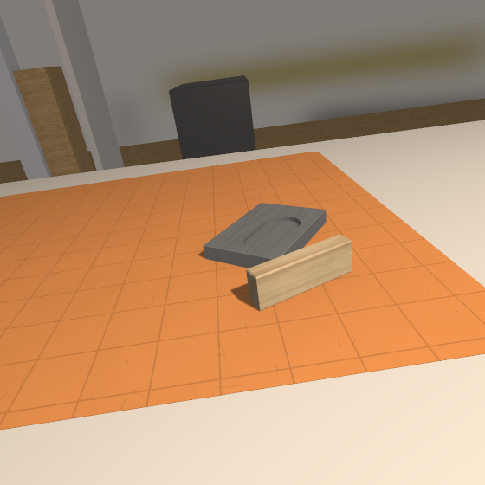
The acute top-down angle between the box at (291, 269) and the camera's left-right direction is 27°.
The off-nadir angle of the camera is 63°.
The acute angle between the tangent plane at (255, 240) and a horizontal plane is 1°.
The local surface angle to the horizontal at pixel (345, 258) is 90°.
